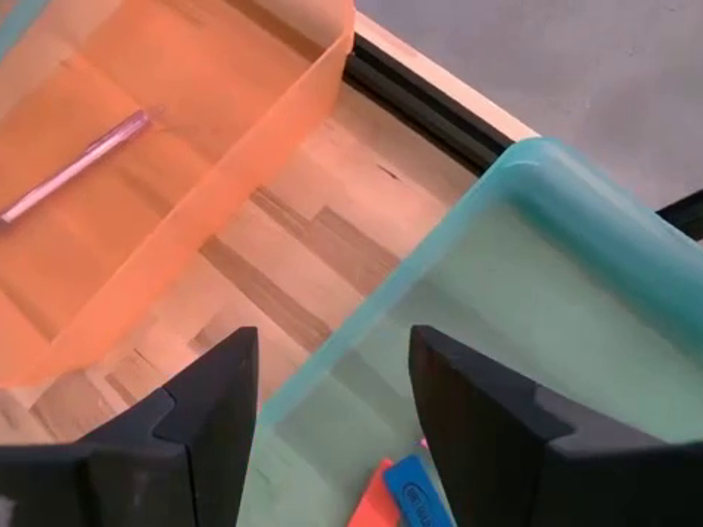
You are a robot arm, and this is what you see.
lateral correction for the orange bin seen at (30, 297): 17.4 cm to the left.
alignment offset from the tool axis to the blue eraser seen at (407, 480): 4.4 cm to the right, 12.5 cm down.
the orange bin seen at (30, 297) offset from fingertips along pointing direction: 16.8 cm.
TCP approach offset of the blue eraser seen at (407, 480): 8.4 cm.
